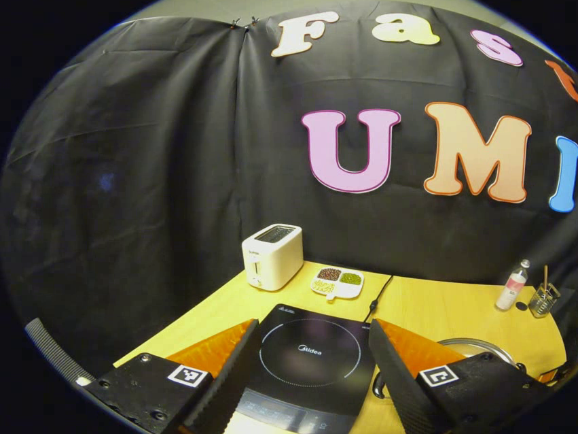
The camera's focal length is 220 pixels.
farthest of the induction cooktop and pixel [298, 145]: Pixel [298, 145]
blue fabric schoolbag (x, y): Not in view
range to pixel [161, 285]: 63.9 cm
